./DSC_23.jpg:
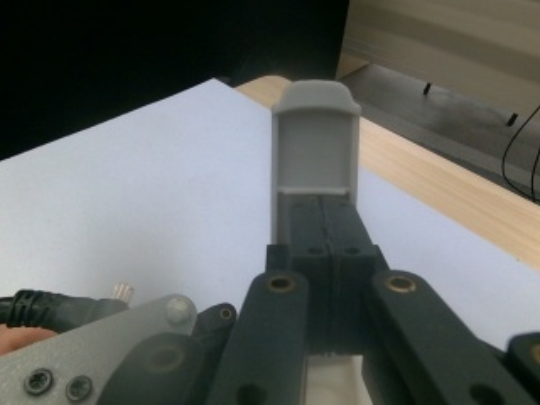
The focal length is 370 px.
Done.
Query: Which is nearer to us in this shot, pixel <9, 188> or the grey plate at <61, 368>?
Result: The grey plate at <61, 368>, by the look of it.
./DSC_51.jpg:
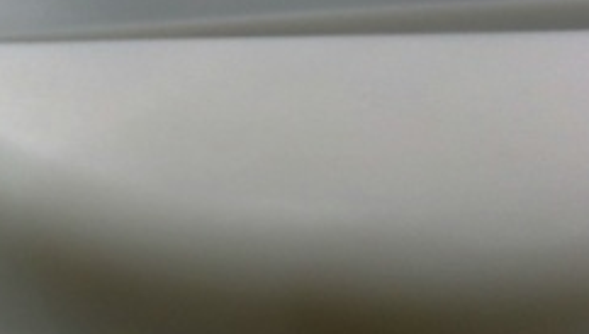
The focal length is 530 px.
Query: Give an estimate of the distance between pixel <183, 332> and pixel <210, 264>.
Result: ~0.7 cm
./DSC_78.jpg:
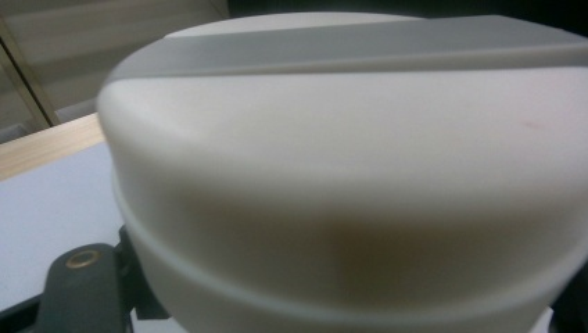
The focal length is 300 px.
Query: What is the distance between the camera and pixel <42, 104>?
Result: Depth: 110.4 cm.
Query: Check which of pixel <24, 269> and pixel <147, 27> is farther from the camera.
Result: It's pixel <147, 27>.
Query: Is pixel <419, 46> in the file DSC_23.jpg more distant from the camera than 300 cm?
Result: No.
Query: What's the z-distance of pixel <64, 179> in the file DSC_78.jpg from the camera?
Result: Close to 21.3 cm.
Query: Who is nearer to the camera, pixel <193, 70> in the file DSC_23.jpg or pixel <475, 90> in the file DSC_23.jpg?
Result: That would be pixel <193, 70> in the file DSC_23.jpg.
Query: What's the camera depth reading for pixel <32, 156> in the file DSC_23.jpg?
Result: 37.4 cm or so.
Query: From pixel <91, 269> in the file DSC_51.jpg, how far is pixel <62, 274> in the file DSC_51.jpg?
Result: It's about 0.3 cm.
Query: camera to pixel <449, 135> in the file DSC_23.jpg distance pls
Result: It's about 151.3 cm away.
